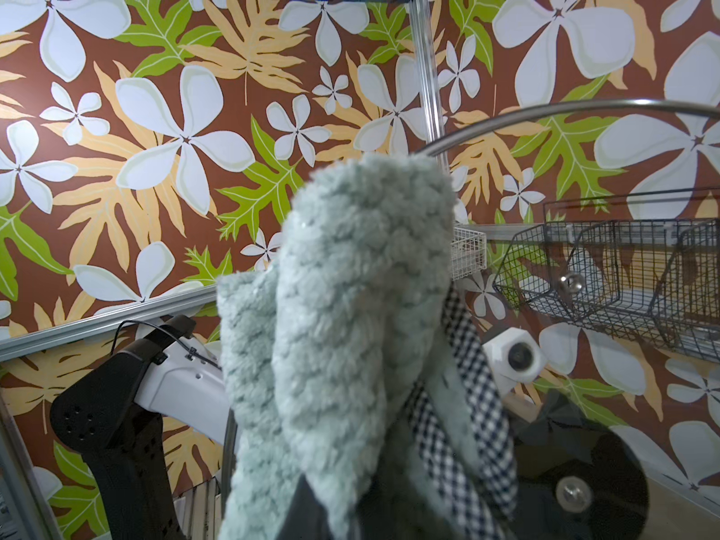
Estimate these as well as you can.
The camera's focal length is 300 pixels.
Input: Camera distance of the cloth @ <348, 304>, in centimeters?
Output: 6.8 centimeters
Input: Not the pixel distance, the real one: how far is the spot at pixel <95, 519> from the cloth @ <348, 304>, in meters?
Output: 0.866 meters
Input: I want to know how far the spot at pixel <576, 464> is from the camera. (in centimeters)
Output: 14.8 centimeters
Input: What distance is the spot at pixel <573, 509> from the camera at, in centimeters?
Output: 14.1 centimeters
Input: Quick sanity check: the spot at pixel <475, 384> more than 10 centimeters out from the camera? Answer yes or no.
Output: no
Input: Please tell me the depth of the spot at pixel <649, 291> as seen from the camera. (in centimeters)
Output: 52.3 centimeters
